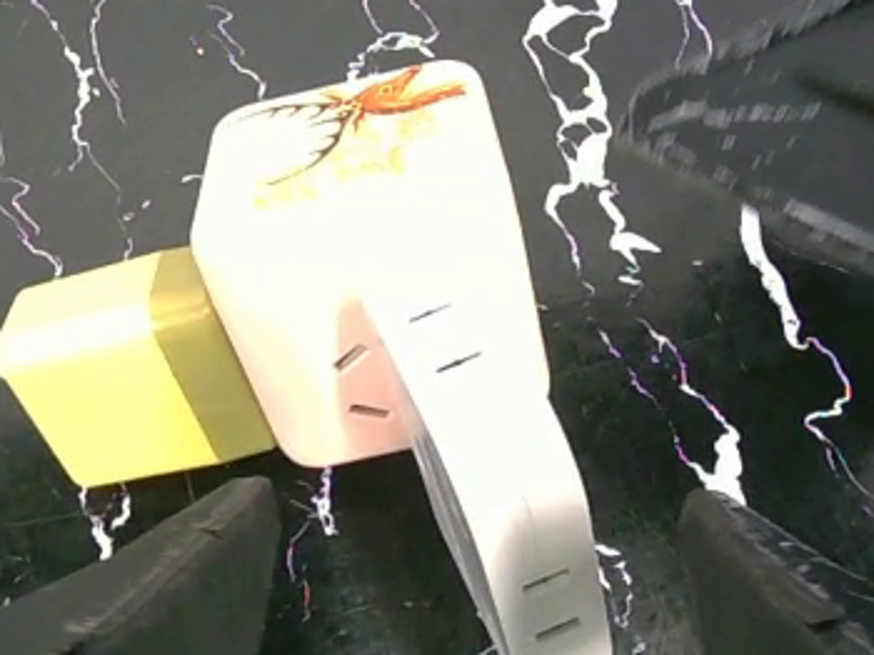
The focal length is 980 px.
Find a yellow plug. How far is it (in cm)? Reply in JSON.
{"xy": [121, 366], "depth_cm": 18.4}
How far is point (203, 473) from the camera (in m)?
0.22
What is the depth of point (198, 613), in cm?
11.1
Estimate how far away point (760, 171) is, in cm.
16.6
